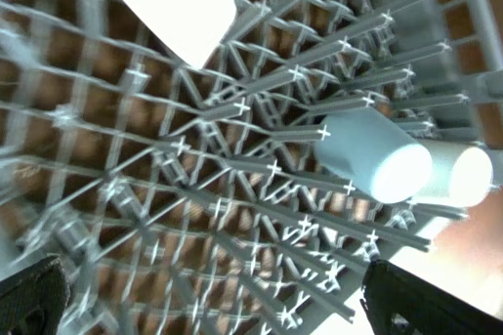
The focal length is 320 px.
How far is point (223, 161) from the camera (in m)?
0.306
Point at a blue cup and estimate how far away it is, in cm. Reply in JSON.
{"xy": [365, 158], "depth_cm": 26.9}
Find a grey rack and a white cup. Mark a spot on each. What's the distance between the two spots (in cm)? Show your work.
Grey rack: at (198, 179), depth ≈ 30.6 cm
White cup: at (466, 175), depth ≈ 28.9 cm
Difference across the image ≈ 24.7 cm
Depth difference = 30.6 - 28.9 = 1.7 cm
Distance = sqrt(difference across the image^2 + depth difference^2) = sqrt(24.7^2 + 1.7^2) = 24.8 cm
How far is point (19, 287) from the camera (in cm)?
7.2
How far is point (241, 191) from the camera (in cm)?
32.3
